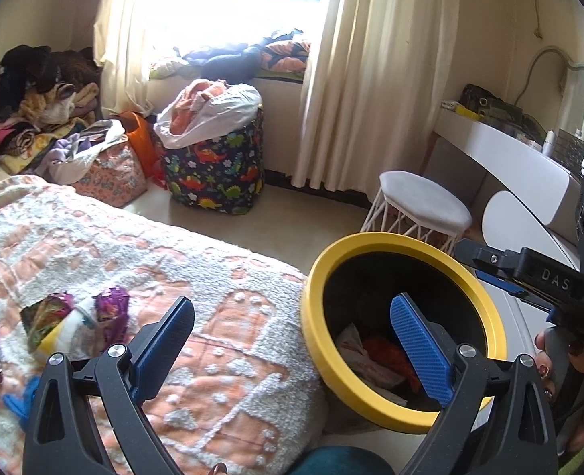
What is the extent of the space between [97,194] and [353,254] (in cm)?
126.6

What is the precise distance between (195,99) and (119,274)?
0.910 metres

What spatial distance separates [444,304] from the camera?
1.041ft

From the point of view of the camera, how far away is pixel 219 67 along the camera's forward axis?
1.064m

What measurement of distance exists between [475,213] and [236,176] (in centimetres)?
133.8

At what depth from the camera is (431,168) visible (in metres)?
1.153

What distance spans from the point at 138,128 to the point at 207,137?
62.4cm

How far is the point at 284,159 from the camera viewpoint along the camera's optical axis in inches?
52.58

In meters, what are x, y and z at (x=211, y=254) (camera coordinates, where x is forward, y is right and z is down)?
(0.289, -0.097, 0.021)

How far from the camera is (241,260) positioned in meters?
0.297

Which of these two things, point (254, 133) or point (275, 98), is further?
point (275, 98)

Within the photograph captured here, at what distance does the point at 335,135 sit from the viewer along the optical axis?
1.126 meters

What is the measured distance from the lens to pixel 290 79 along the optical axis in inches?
43.75

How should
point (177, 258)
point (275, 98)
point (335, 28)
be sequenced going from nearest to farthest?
point (177, 258) < point (335, 28) < point (275, 98)

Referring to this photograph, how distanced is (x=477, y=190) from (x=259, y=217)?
50.45 inches

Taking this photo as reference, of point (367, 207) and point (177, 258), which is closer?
point (177, 258)

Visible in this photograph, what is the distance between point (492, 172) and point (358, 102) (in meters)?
0.700

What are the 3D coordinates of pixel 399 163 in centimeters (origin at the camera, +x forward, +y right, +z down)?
(113.3, 54.6, -37.2)

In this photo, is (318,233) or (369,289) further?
(318,233)

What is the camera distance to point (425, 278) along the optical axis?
337 mm

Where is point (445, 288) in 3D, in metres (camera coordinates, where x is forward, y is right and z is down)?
(0.316, 0.233, 0.078)

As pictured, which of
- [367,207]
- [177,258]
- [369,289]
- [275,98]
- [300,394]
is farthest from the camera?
[367,207]

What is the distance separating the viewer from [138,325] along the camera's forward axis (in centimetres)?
19.0
